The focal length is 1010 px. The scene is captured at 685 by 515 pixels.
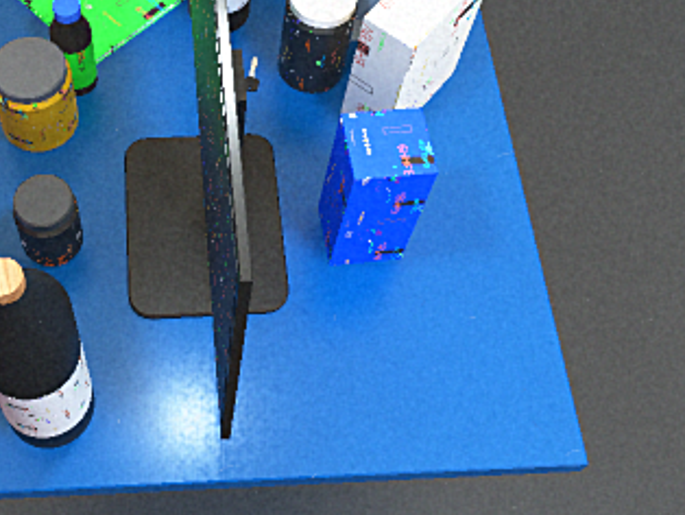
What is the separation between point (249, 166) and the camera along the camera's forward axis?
44.55 inches

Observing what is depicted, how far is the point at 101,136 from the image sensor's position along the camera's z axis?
3.720 ft

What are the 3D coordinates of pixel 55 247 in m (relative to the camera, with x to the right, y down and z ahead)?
(-0.294, -0.009, 1.015)

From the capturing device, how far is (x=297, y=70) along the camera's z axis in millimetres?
1157

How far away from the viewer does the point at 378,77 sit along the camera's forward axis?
1068 millimetres

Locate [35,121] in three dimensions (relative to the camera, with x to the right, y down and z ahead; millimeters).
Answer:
(-329, -146, 1052)

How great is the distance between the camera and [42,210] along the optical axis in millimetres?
980

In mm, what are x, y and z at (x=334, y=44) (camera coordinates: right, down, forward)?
(-8, -235, 1113)

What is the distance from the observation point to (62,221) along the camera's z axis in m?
0.983

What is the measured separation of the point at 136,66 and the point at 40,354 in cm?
51.3

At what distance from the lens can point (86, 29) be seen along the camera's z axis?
1.069 meters

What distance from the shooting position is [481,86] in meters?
1.234

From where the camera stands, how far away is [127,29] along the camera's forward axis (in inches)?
46.94
